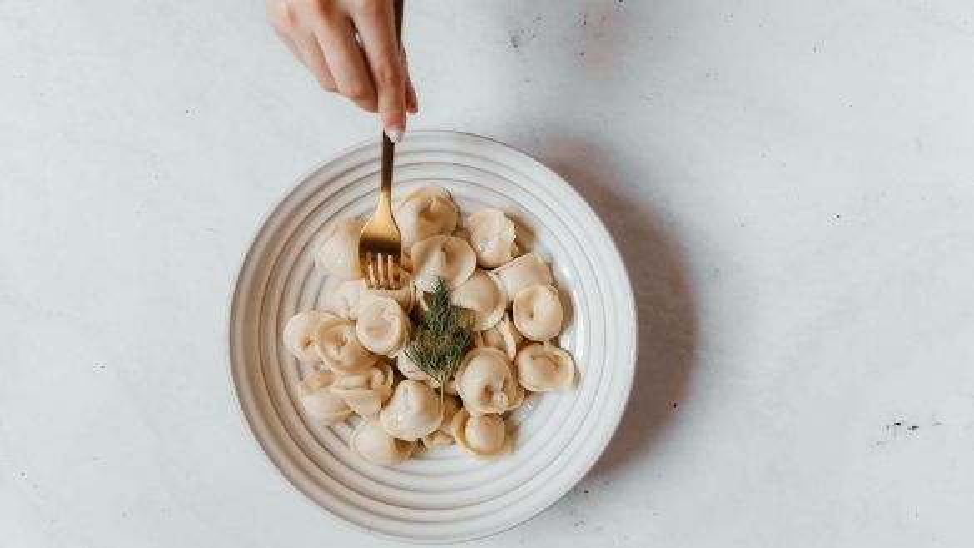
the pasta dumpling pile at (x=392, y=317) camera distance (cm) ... 82.4
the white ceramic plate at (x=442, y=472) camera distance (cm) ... 84.3
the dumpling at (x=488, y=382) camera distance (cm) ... 81.6
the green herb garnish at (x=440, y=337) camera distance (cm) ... 83.1
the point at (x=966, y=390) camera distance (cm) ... 87.5
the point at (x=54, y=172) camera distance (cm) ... 91.4
